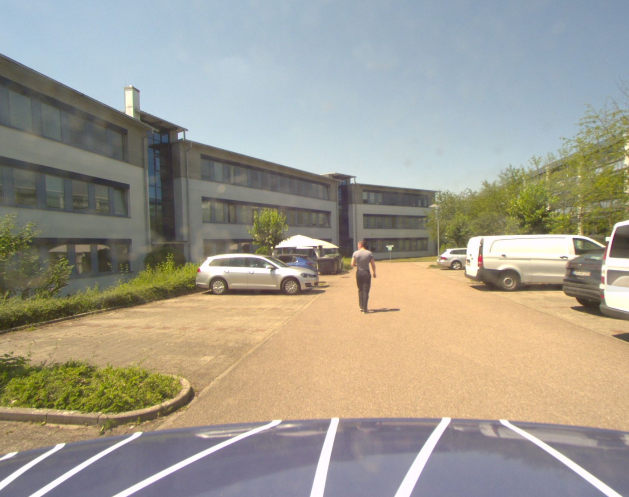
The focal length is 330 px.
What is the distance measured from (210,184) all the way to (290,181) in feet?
31.8

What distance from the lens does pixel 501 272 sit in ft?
34.0

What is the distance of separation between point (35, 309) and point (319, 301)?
7080mm

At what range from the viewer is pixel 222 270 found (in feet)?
39.8

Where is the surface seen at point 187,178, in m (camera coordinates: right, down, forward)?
(-8.96, -5.01, 24.25)

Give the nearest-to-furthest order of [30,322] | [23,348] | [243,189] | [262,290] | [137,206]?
[23,348] < [30,322] < [262,290] < [137,206] < [243,189]

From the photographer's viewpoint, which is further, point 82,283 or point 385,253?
point 385,253

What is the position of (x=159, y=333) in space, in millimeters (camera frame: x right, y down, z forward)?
(-3204, 1784, 7069)

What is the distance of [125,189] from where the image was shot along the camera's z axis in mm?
19840

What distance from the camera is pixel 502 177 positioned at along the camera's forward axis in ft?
97.1

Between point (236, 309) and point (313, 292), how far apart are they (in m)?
4.07

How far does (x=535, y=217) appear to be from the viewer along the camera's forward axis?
11.9 metres

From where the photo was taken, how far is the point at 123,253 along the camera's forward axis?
19.8m

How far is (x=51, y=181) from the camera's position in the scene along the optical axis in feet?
52.8

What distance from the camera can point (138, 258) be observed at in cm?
2073

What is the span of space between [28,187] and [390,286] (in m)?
16.2

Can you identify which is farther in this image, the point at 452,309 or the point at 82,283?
the point at 82,283

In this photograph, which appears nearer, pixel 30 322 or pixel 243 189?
pixel 30 322

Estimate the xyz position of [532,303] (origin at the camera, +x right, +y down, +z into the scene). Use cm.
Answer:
(618, 155, 885)

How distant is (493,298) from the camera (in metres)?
9.90

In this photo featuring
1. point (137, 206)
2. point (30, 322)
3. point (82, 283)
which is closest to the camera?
point (30, 322)

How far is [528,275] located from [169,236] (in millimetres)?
22546

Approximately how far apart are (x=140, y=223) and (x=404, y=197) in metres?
35.0
